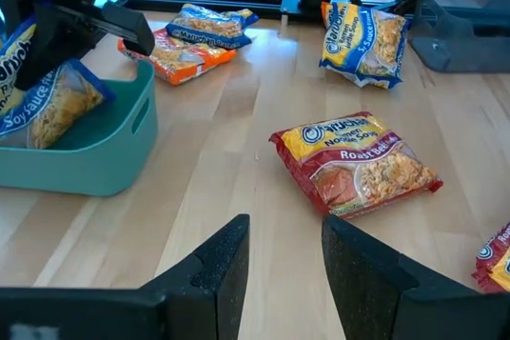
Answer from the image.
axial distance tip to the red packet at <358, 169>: 0.17 m
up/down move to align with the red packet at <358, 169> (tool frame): 0.04 m down
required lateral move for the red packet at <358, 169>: right
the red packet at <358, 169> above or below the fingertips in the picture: above
